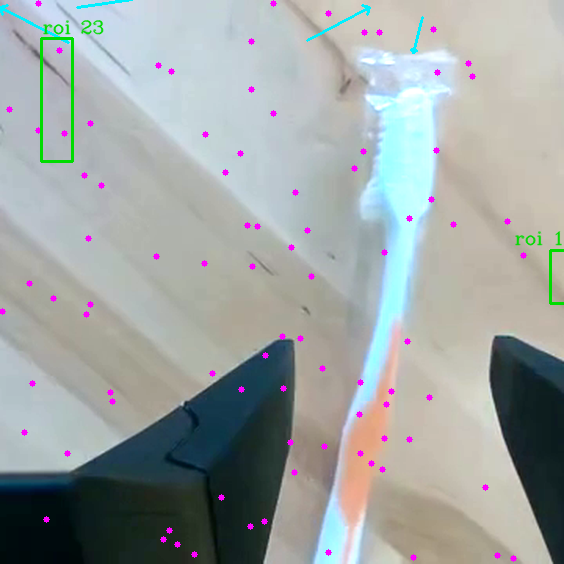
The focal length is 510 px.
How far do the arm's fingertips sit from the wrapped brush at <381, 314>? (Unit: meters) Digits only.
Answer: 0.034
